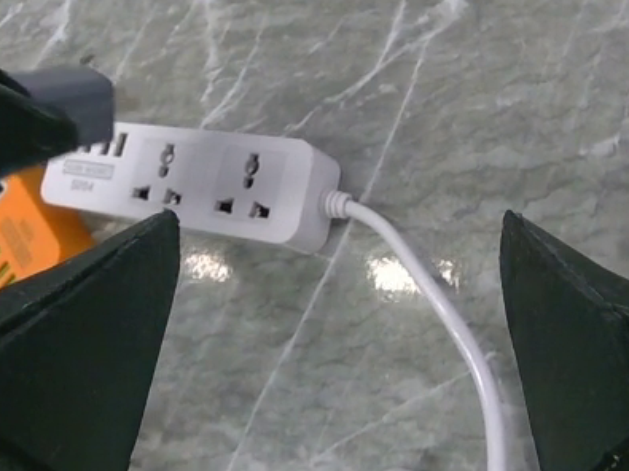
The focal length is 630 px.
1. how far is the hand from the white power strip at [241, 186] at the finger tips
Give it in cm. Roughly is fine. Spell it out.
fifteen centimetres
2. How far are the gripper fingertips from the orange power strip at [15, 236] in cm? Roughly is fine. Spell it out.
twenty-six centimetres
